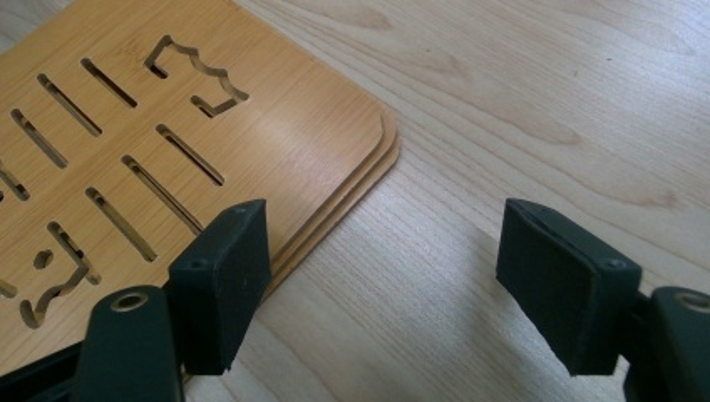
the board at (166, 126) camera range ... 0.13 m
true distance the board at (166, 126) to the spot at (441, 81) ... 0.10 m
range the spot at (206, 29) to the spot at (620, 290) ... 0.15 m
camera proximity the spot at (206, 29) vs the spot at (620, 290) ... the spot at (620, 290)
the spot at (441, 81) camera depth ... 0.14 m
